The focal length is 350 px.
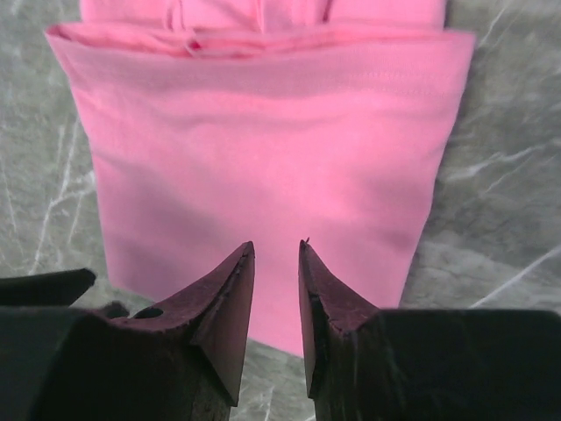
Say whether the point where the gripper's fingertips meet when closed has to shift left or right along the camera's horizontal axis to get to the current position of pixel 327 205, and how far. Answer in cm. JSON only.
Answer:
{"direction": "right", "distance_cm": 2.8}

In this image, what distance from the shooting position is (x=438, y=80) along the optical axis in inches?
6.27

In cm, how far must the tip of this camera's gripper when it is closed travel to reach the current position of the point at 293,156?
6.9

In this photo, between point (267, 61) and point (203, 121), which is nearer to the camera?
point (267, 61)

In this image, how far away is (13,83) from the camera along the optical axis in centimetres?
27.4

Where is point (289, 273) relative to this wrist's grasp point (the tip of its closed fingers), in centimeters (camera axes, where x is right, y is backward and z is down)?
(0.7, -7.2, 2.3)

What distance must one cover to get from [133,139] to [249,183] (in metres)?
0.086

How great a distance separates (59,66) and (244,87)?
0.163 meters

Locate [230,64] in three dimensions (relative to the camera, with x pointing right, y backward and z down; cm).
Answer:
(-3.1, -18.5, -7.8)

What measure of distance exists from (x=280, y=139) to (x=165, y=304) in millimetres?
132

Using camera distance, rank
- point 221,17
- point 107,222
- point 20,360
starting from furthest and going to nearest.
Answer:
point 107,222 > point 221,17 > point 20,360

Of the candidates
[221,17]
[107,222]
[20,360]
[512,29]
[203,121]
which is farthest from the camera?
[107,222]

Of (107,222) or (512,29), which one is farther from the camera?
(107,222)

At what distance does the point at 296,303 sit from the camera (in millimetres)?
227

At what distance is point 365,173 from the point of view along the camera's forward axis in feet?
0.619

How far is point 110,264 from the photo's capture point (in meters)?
0.274

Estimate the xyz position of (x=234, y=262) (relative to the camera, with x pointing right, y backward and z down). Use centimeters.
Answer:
(-1.8, -11.9, 1.9)

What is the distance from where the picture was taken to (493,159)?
17.2cm

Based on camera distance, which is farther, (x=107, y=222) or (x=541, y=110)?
(x=107, y=222)

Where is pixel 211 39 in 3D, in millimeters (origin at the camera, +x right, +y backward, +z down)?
(-41, -186, -92)

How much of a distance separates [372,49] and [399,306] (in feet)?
0.485

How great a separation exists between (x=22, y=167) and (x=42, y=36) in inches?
4.67

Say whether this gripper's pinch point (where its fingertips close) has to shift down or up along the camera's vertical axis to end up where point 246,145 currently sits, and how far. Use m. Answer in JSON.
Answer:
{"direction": "up", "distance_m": 0.056}

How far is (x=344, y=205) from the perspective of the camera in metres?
0.196

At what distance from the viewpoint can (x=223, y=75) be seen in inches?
7.48

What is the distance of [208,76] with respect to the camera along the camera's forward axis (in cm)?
19.3

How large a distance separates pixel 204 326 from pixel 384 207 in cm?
14.3
